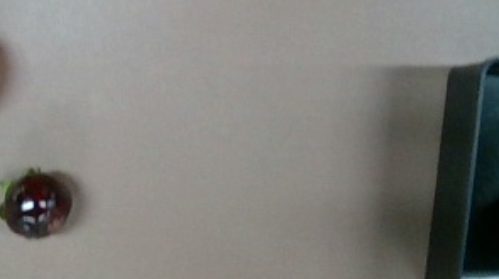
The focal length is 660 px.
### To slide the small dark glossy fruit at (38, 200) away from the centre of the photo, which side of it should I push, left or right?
right

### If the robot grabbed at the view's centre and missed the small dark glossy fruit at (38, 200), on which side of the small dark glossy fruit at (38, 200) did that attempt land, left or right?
right

